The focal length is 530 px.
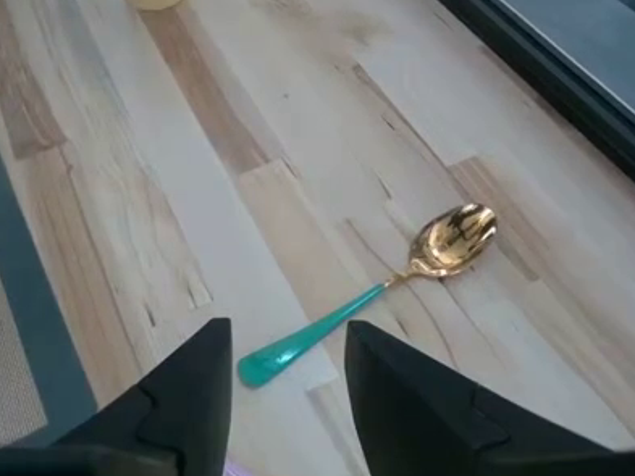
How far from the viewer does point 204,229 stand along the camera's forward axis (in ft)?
1.04

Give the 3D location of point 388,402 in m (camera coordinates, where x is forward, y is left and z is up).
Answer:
(0.084, -0.011, -0.026)

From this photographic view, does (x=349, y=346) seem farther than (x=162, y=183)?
No

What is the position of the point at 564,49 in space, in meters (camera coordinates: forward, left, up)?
(0.400, -0.172, 0.133)

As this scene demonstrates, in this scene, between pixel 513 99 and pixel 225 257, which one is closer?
pixel 225 257

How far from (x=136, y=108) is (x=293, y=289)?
0.18 metres

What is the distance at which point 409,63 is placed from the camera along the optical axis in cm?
40.1

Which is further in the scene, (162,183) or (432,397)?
(162,183)

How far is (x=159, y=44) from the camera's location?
40.5cm

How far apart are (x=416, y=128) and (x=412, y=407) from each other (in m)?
0.31

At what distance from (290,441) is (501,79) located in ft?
0.95

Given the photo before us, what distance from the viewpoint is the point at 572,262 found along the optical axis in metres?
0.32

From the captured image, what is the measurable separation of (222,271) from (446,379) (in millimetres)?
235

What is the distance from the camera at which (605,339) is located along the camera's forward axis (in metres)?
0.29

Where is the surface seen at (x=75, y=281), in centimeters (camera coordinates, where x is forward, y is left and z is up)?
(29.3, 14.4, -2.6)

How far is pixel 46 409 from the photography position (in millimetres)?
254

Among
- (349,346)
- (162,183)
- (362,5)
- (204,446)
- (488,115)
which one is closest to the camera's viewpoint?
(204,446)

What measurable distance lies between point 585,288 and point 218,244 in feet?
0.68

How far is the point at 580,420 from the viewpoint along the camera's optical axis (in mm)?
272

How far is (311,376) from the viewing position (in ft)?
0.90

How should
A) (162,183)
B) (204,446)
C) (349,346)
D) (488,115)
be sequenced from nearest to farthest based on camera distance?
1. (204,446)
2. (349,346)
3. (162,183)
4. (488,115)

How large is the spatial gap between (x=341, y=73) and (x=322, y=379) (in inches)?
9.03

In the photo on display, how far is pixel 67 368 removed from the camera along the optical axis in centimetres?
26.6
